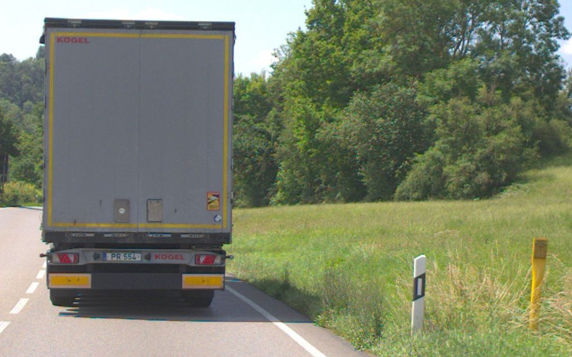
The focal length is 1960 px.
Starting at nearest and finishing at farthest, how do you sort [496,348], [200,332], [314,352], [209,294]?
[496,348] < [314,352] < [200,332] < [209,294]

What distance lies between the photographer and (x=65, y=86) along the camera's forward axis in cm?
2549

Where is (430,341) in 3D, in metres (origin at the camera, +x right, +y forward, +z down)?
(1.48, 20.16, 1.67)

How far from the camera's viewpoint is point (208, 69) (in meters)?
25.6

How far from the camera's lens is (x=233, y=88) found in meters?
25.7

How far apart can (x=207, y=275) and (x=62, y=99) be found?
299cm

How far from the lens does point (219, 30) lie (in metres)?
25.8

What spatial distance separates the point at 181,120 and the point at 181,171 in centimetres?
67

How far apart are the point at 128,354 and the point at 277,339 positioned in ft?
10.1

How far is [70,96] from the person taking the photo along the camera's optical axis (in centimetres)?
2520

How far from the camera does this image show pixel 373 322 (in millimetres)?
21837

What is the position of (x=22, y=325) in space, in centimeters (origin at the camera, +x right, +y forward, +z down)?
(-325, 2402, 180)

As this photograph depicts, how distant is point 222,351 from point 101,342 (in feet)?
5.59

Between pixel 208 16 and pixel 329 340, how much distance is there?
5300 millimetres

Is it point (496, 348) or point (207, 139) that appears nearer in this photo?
point (496, 348)

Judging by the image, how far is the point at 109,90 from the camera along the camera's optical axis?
25.5m

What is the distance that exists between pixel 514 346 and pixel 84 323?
7.93 m

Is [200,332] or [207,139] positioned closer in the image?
[200,332]

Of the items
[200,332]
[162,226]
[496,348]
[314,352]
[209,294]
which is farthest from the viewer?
[209,294]

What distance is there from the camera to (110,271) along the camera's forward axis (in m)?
25.9

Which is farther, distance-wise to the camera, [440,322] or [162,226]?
[162,226]

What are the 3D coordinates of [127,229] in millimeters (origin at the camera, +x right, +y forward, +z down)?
(-2072, 25641, 658)

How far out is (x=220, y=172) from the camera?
2564cm
